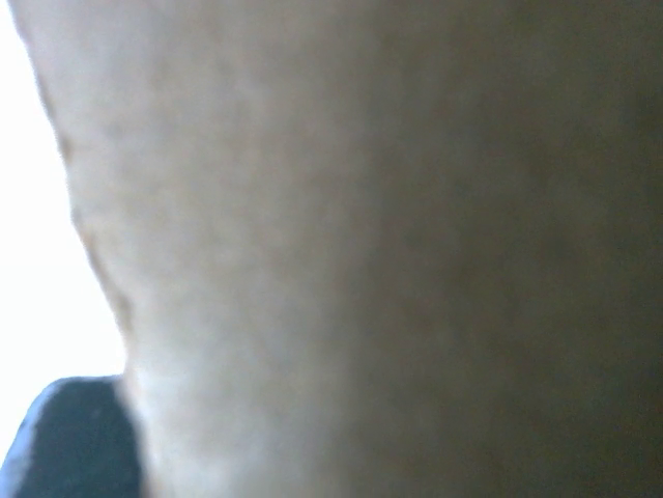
Question: What's the distance to the point at x=57, y=211 from the camera position? Answer in a sentence.
Answer: From the viewpoint of this photo, the point at x=57, y=211 is 64.5 cm away.

Question: Which is the more faraway one, the point at x=22, y=461 or the point at x=32, y=165? Answer in a sentence.
Answer: Of the pair the point at x=22, y=461 and the point at x=32, y=165, the one farther out is the point at x=32, y=165.

Question: Compute the depth of the point at x=17, y=305 in camera coordinates. Answer in a sentence.
Answer: The z-distance from the camera to the point at x=17, y=305 is 63.5 cm.

Question: Need depth of the point at x=71, y=343 from the camera. Answer in a sentence.
Answer: The distance from the camera to the point at x=71, y=343 is 66.3 cm.

